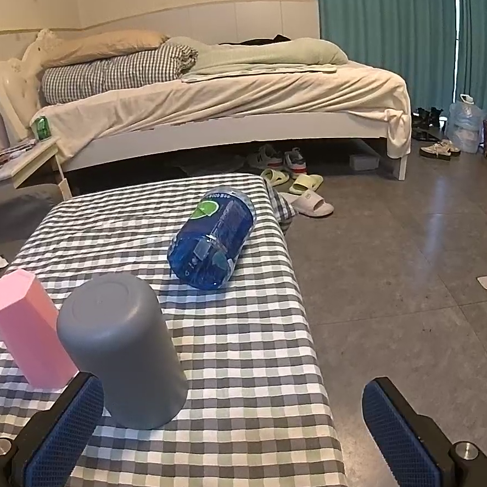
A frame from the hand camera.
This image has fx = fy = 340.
### Reading the image from its left edge, does the plain grey cup come later than the blue bottle at (205, 249)?
[a] no [b] yes
a

### If pixel rows were numbered from the bottom of the photo upward, which of the plain grey cup or the blue bottle at (205, 249) would sit on a higher-numbered row?
[a] the plain grey cup [b] the blue bottle
b

### A time-of-flight sensor at the camera times light round trips. Which gives the shorter round trip: the plain grey cup or the blue bottle at (205, 249)?
[a] the blue bottle [b] the plain grey cup
b

### Does a push to the left in the image carry the blue bottle at (205, 249) away from or toward the plain grey cup?
[a] toward [b] away from
a

### Pulled directly away from the camera, would the plain grey cup lead the way ahead of the blue bottle at (205, 249)?
[a] yes [b] no
b

### Reading the photo right to left like a line of Arabic text, do you come to the pink box at (19, 306) after or before the photo's centre?
[a] after [b] before
a

